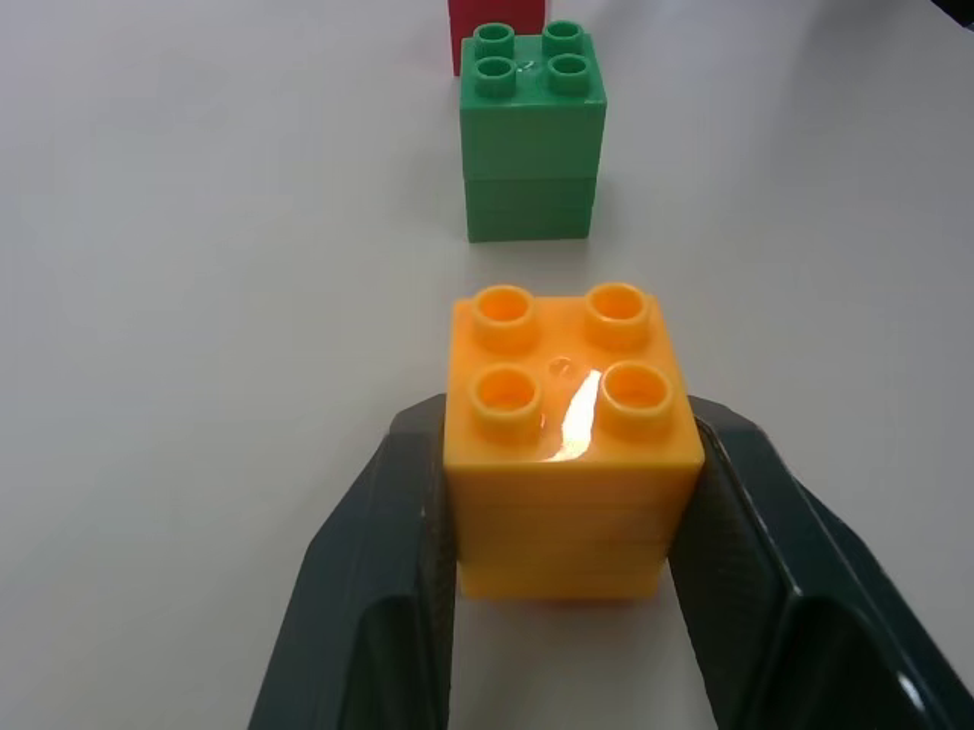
The breadth of the orange-yellow cube at [566, 435] is about three centimetres.
Seen from the camera, the orange-yellow cube at [566, 435] lies at a depth of seven centimetres.
From the orange-yellow cube at [566, 435] to the green cube at [531, 136] it is nine centimetres.
The object referred to as the orange-yellow cube at [566, 435] is roughly four centimetres long.
